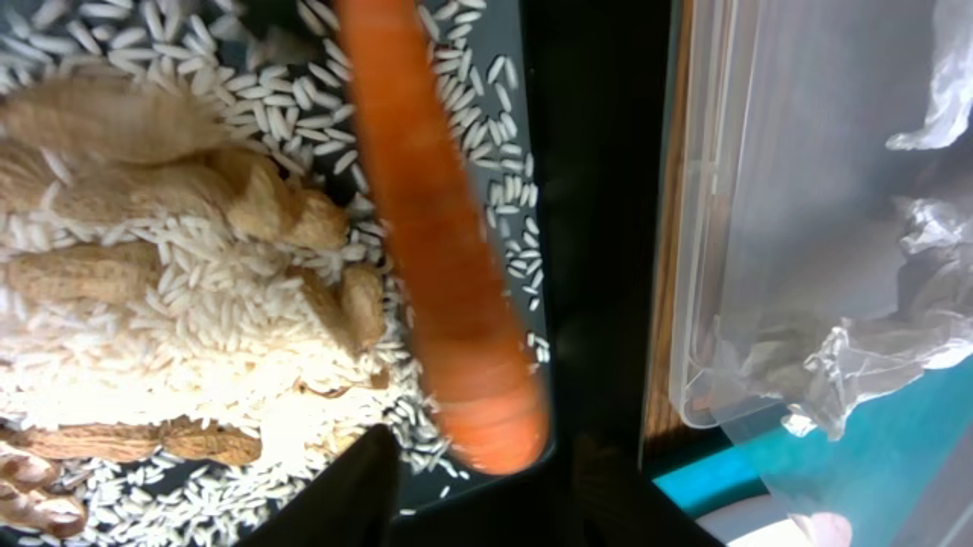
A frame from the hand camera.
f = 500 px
**how far is the carrot at 386,84 off the gripper centerline, left or right? I need it in m.**
0.020 left

**Looking down the gripper's axis, how far ahead of the tips is the carrot at 386,84? I need it in m. Just the number.**
0.036

**Please tell me how far I should go up or down in the tool frame to center on the carrot at 386,84. I need it in m.**
0.063 up

